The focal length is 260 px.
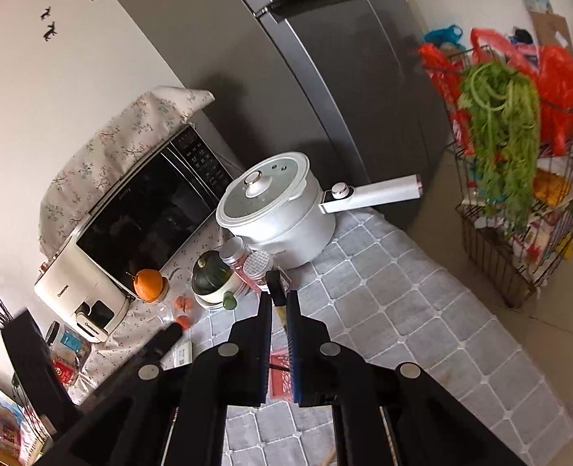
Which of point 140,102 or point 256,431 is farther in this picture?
point 140,102

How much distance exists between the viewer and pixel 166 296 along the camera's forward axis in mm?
575

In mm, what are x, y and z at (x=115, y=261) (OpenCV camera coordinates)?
(-455, 73, 572)

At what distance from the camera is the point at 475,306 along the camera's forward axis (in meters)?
0.313

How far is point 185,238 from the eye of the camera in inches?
27.38

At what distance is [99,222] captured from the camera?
524 mm

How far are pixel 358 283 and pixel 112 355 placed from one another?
774mm

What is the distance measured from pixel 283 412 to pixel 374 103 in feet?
2.417

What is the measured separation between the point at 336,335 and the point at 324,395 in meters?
0.388

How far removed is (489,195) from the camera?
0.927 ft

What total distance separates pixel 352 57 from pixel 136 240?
2.411 feet

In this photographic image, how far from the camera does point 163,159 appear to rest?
60.1 centimetres

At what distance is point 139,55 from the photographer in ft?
2.258

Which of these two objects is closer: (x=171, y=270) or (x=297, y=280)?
(x=297, y=280)

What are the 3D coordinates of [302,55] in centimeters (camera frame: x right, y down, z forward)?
(3.6, -37.5, 44.7)

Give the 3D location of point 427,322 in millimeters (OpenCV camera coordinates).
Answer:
(226, 141, 347)

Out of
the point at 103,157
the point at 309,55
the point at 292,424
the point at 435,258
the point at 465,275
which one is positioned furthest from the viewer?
the point at 435,258

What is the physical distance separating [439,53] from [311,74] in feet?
0.916

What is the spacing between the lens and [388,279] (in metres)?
0.441

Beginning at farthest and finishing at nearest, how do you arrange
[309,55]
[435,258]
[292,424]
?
1. [435,258]
2. [309,55]
3. [292,424]

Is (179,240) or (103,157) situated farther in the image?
(179,240)

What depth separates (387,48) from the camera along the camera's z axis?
607 millimetres

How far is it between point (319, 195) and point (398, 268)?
0.218 m
